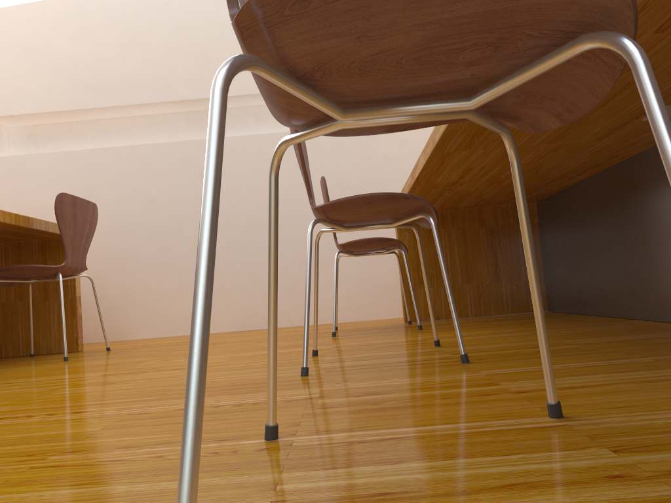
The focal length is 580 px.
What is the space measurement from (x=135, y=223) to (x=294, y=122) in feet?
10.5

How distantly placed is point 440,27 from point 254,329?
3234 millimetres

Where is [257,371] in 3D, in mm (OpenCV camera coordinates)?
(-195, 301, 1462)

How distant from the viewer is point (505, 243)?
9.73 feet

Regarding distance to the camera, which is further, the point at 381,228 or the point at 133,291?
the point at 133,291

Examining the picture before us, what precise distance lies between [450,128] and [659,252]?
0.91m

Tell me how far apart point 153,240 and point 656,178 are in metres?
2.78

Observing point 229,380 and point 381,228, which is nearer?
point 229,380

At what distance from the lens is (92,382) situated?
1.52m

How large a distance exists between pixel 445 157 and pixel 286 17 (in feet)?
4.58

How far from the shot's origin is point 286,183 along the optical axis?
11.8 ft

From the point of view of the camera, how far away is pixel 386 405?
90 centimetres

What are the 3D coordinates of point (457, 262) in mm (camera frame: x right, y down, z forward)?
(623, 55, 2964)

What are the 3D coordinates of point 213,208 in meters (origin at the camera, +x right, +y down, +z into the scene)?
(-0.08, -0.03, 0.38)

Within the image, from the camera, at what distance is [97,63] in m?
3.68

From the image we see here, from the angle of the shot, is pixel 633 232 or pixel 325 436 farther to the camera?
pixel 633 232

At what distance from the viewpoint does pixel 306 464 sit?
613mm

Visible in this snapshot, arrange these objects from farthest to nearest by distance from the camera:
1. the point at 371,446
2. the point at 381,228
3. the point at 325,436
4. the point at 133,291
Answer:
the point at 133,291
the point at 381,228
the point at 325,436
the point at 371,446

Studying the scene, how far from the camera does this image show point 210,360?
183 cm

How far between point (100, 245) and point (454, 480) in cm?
346

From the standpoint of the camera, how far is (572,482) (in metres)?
0.50

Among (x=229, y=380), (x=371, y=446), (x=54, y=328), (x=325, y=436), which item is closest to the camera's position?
(x=371, y=446)

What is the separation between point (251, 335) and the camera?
2.96m
